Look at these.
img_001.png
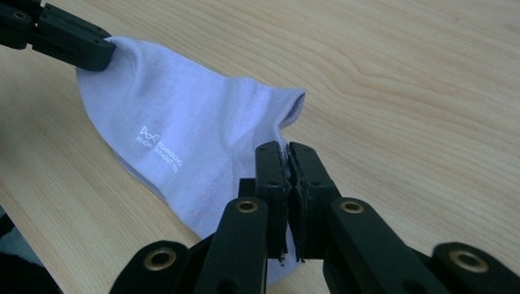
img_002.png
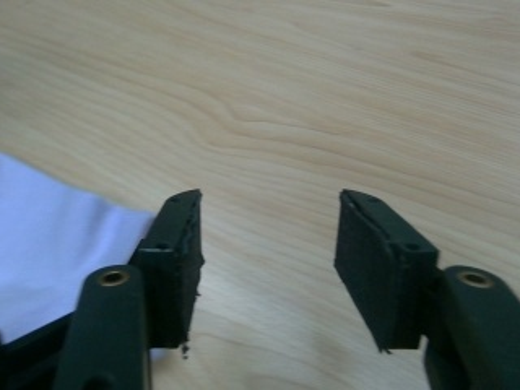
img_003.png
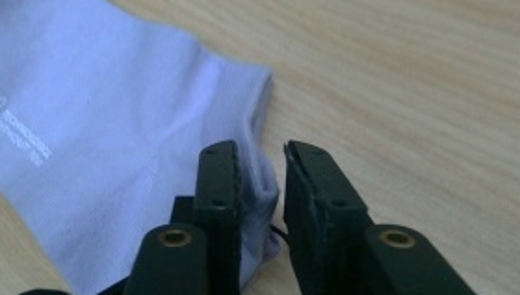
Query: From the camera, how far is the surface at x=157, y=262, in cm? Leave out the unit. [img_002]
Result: 7.0
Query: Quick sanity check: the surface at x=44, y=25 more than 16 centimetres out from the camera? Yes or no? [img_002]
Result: Yes.
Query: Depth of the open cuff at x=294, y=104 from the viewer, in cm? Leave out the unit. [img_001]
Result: 12.5
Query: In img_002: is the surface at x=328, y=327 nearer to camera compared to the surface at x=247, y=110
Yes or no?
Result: Yes.
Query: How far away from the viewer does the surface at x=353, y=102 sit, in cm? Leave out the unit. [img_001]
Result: 20.1
